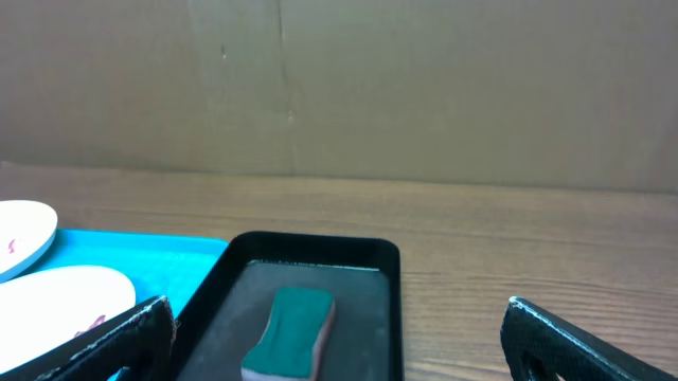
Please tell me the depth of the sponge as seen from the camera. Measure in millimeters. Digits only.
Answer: 258
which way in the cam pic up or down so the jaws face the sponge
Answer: down
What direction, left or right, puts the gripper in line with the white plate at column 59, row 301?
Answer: left
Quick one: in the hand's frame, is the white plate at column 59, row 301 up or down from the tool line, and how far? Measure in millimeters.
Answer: 178 down
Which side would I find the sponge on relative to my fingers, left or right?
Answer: left
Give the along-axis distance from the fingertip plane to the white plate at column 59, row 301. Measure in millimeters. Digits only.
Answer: 195
